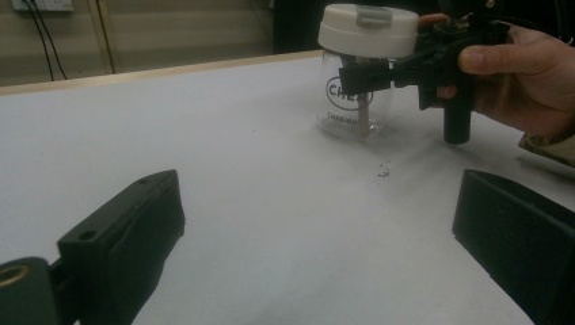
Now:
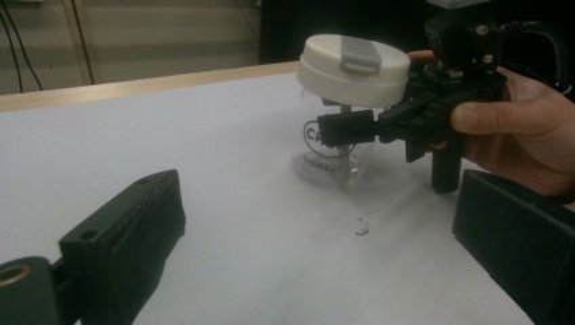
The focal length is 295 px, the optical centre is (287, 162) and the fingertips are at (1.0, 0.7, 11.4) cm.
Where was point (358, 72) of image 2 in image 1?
[372, 25]
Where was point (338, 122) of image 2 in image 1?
[357, 71]
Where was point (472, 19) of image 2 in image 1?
out of view
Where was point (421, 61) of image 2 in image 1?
[431, 23]
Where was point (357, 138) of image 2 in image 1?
[375, 85]
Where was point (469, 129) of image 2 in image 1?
[475, 69]
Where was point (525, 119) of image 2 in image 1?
[526, 57]
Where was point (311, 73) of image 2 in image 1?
[331, 33]
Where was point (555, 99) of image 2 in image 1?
[555, 42]
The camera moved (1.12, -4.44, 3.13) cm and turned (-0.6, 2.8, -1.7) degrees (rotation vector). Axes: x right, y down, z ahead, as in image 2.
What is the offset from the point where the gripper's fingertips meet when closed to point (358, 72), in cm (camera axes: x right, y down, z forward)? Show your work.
Same point in image 1: (372, 25)
Lens distortion: small
With the camera's turn undone = (372, 25) rotated by (0.6, -2.8, 1.7) degrees = (361, 25)
Shift in y = 25 - 72 = -47 px
Pixels from centre = 25 - 162 = -137 px
Depth = (focal length * move down - pixels from centre * move ahead) / shift = (295 * (-4.44) - (-137) * 3.13) / (-47) = (-1309.8 - (-428.81)) / (-47) = -880.99 / (-47) = 18.7 cm
Right of the camera = (x - centre x) * depth / focal length = (358 - 287) * 18.7 / 295 = 4.5 cm
Down from the camera = (y - centre y) * depth / focal length = (72 - 162) * 18.7 / 295 = -5.7 cm
From the fingertips = (right, down, depth) - fingertips = (4.5, -5.7, 18.7) - (1.0, 0.7, 11.4) = (3.5, -6.4, 7.3) cm
Between the fingers? no
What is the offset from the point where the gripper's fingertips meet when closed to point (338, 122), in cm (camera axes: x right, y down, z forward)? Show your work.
Same point in image 1: (357, 71)
Lens distortion: small
With the camera's turn undone = (357, 71) rotated by (0.6, -2.8, 1.7) degrees = (345, 70)
Shift in y = 70 - 122 = -52 px
Pixels from centre = 70 - 162 = -92 px
Depth = (focal length * move down - pixels from centre * move ahead) / shift = (295 * (-4.44) - (-92) * 3.13) / (-52) = (-1309.8 - (-287.96)) / (-52) = -1021.84 / (-52) = 19.7 cm
Right of the camera = (x - centre x) * depth / focal length = (338 - 287) * 19.7 / 295 = 3.4 cm
Down from the camera = (y - centre y) * depth / focal length = (122 - 162) * 19.7 / 295 = -2.7 cm
From the fingertips = (right, down, depth) - fingertips = (3.4, -2.7, 19.7) - (1.0, 0.7, 11.4) = (2.4, -3.4, 8.3) cm
Between the fingers? no
